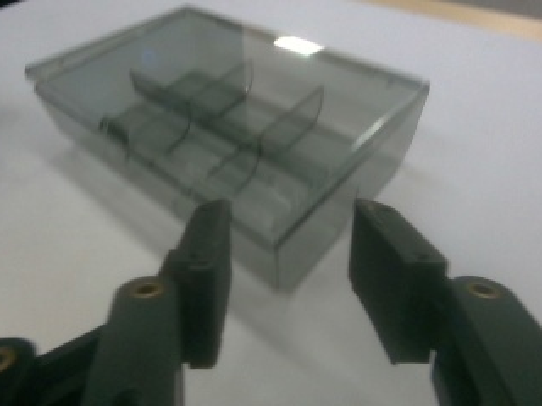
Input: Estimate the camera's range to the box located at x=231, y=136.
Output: 22.8 centimetres.
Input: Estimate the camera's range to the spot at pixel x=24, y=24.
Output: 35.1 centimetres.
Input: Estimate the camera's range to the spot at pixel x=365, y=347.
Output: 14.5 centimetres.
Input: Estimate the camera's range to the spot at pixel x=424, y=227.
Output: 18.2 centimetres.
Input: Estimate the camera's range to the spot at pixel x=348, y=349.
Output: 14.4 centimetres.
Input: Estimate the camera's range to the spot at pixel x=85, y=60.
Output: 21.9 centimetres.
